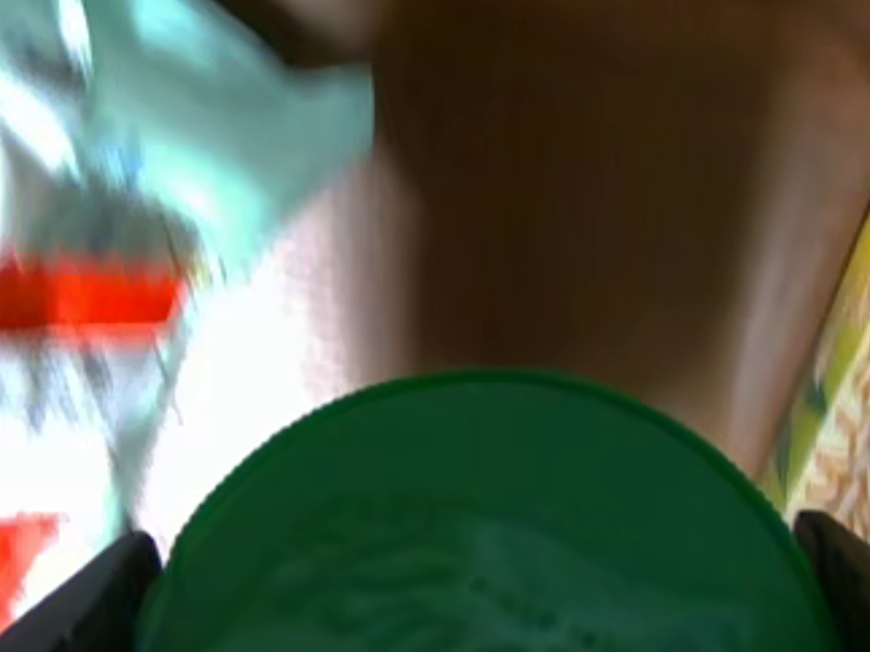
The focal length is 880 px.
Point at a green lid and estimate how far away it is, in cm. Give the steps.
Pixel: (483, 583)
Endpoints: (165, 571), (806, 571)
Size in pixels = 806 - 165 = 641 px
True size ≈ 5.8 cm
Distance = focal length * true size / size in pixels = 880 * 5.8 / 641 = 8.0 cm
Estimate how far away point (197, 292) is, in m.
0.116
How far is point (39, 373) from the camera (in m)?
0.102
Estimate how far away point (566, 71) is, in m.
0.137
